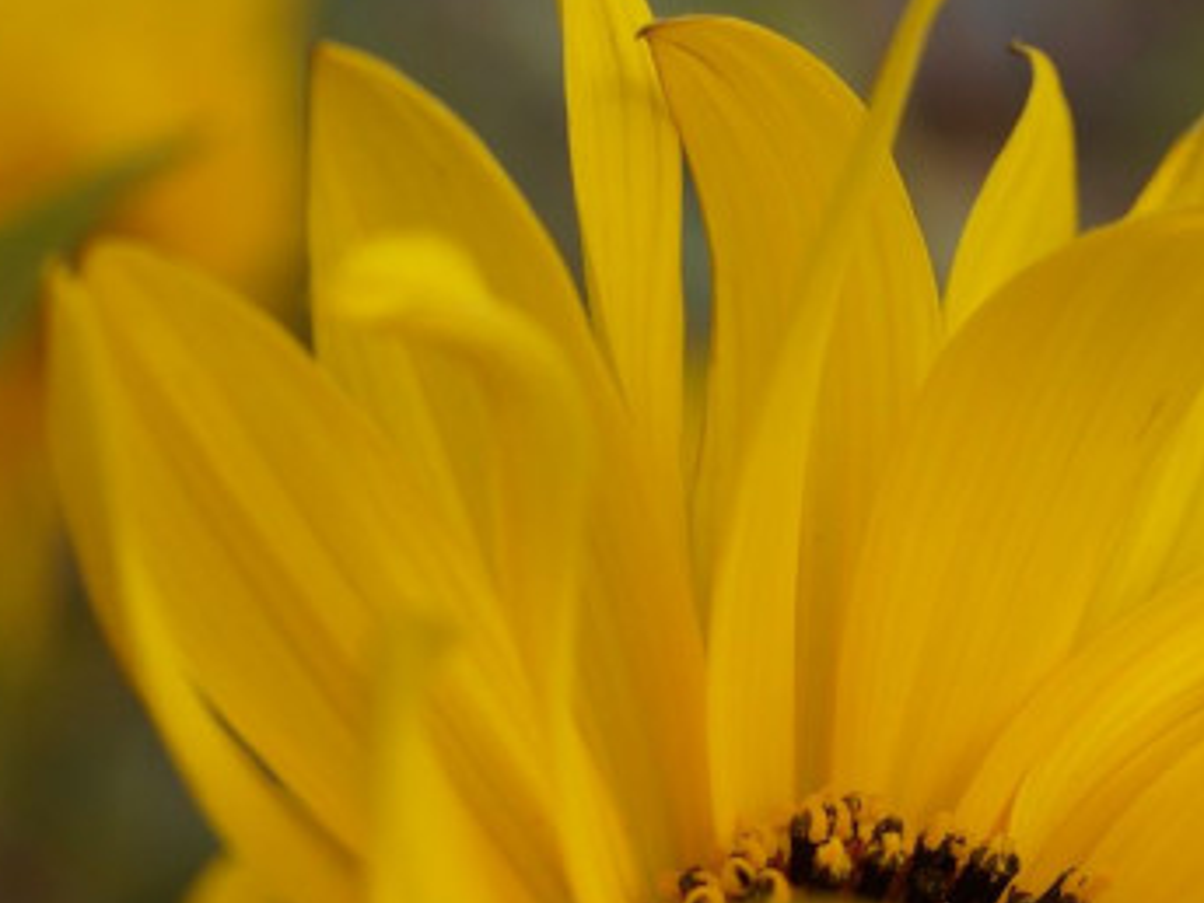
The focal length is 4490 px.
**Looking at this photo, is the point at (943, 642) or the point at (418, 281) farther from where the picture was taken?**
The point at (943, 642)

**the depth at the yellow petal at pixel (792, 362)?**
Roughly 13.8 cm

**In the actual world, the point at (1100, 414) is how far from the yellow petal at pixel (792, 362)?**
Roughly 1.3 cm

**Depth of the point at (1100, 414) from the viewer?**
Roughly 14.7 cm

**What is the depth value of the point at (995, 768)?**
Roughly 15.5 cm

